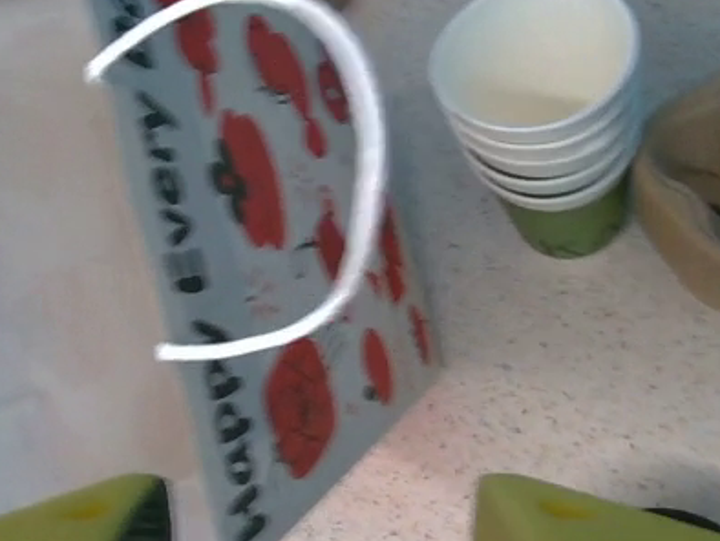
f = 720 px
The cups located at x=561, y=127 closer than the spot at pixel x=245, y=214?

No

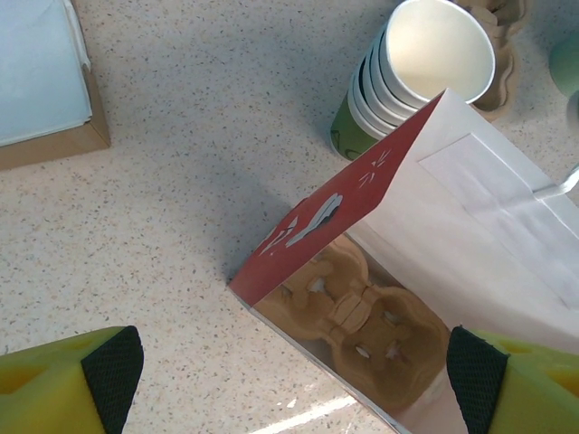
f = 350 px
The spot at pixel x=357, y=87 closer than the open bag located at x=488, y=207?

No

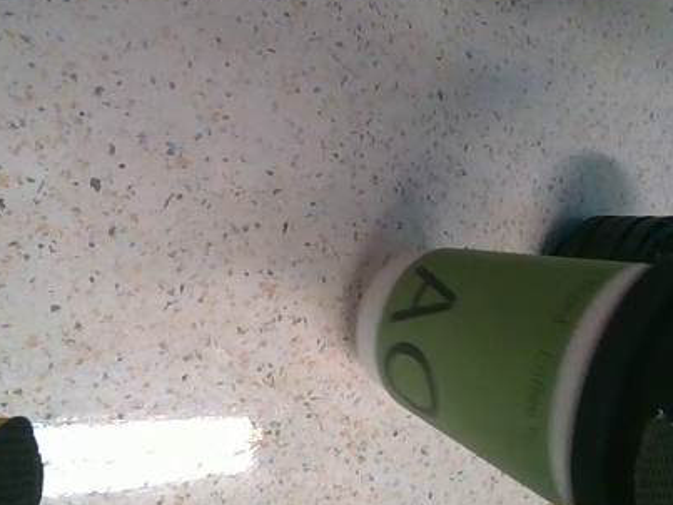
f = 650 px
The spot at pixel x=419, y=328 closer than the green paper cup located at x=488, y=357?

No

